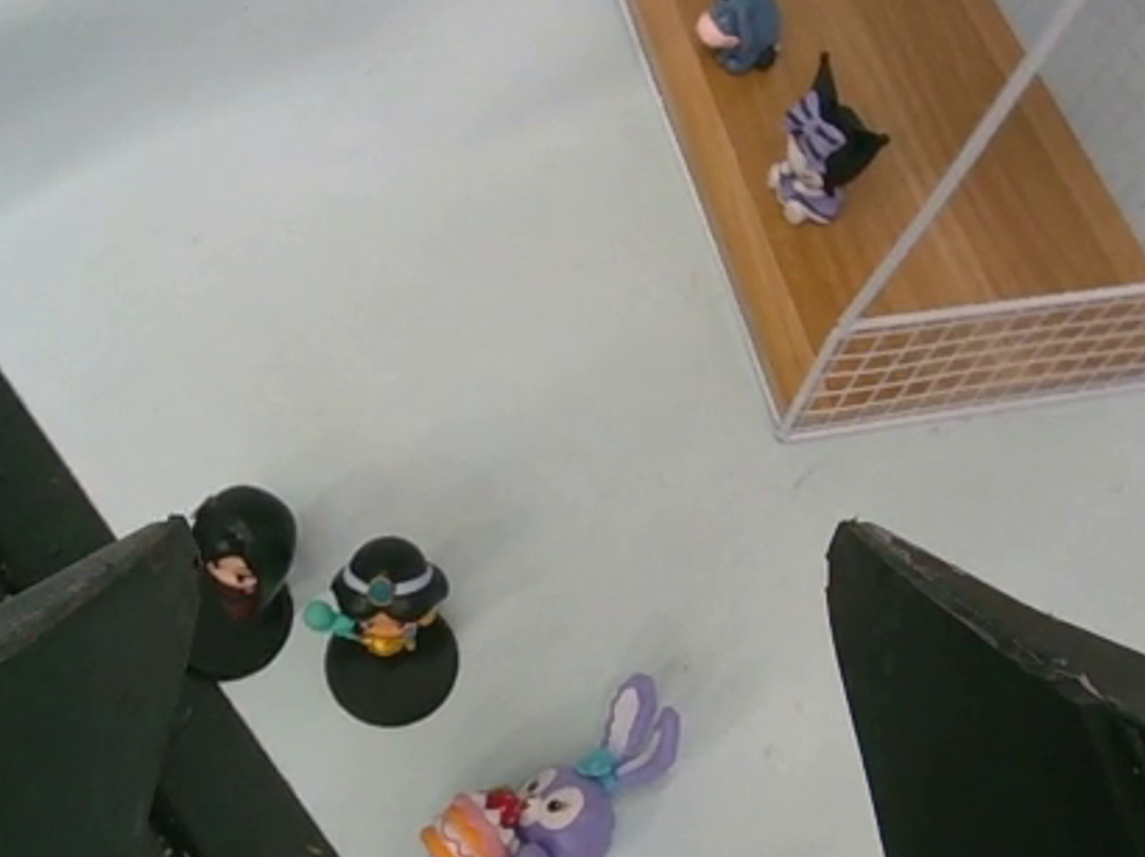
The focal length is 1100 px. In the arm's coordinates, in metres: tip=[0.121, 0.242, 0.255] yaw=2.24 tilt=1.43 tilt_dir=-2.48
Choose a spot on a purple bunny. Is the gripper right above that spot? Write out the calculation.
Purple bunny: pixel (548, 808)
Spot straight below the gripper: (494, 835)
Gap right in the image ≈ 0.017 m
Gap up in the image ≈ 0.011 m
Image right, in the arm's axes = (cos(yaw), sin(yaw)) = (cos(2.24), sin(2.24)) = (-0.620, 0.784)
Image up, in the arm's axes = (-sin(yaw), cos(yaw)) = (-0.784, -0.620)
Move = gap right · image right + gap up · image up = 0.017 · (-0.620, 0.784) + 0.011 · (-0.784, -0.620) = (-0.019, 0.007) m
Goal = tip + move = (0.121, 0.242) + (-0.019, 0.007) = (0.102, 0.249) m
Length of the move = √((-0.019)² + 0.007²) = 0.02025 m
Lined up (within 0.02 m)? 0.02025 ≥ 0.02, so no
